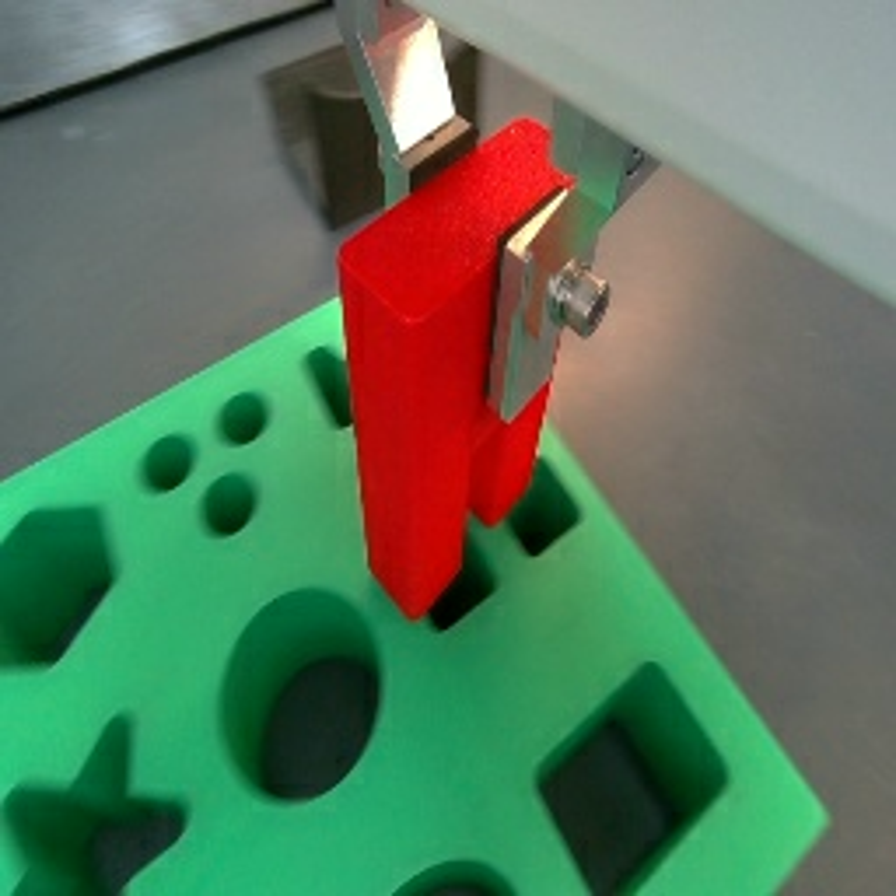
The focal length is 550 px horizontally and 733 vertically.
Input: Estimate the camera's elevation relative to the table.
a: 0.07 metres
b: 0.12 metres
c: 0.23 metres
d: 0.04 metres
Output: c
